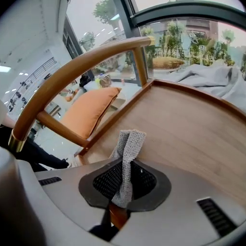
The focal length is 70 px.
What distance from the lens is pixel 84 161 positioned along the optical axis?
0.437 ft

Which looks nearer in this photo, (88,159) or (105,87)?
(88,159)

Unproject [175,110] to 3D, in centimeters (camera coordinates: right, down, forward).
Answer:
(10.5, -2.5, 12.5)

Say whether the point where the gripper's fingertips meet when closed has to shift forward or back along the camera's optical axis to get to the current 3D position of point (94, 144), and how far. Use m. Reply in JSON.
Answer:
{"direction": "forward", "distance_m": 0.043}

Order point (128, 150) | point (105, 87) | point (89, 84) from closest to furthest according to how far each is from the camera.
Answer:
point (128, 150)
point (105, 87)
point (89, 84)

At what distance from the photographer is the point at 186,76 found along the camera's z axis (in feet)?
1.12

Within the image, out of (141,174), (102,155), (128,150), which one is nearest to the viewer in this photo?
(141,174)

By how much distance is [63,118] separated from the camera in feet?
1.56

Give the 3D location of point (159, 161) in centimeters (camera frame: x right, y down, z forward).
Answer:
(5.2, 5.7, 9.1)

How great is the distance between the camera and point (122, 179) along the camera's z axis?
0.09m

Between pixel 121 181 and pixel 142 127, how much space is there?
0.10m

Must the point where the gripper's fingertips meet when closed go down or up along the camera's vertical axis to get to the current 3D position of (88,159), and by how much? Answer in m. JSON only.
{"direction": "down", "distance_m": 0.024}

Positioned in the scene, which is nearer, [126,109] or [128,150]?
[128,150]

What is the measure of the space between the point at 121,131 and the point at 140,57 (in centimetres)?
18.0

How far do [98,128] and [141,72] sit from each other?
18.1cm

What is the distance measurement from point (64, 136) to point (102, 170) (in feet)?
0.33

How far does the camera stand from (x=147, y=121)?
13.7 centimetres

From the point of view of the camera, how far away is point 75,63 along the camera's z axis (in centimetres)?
7.4

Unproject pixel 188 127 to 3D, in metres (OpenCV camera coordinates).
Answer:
(0.112, 0.007, 0.099)

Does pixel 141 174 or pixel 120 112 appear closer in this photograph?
pixel 141 174

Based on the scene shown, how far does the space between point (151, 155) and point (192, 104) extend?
138 mm

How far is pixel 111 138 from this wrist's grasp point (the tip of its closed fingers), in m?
0.05

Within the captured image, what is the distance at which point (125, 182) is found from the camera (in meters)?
0.09

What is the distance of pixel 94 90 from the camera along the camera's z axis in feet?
1.92

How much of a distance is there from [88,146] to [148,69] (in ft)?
2.99

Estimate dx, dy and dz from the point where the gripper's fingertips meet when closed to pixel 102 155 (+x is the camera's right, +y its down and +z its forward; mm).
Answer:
(-37, 11, 22)

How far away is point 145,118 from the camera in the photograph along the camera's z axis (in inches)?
5.57
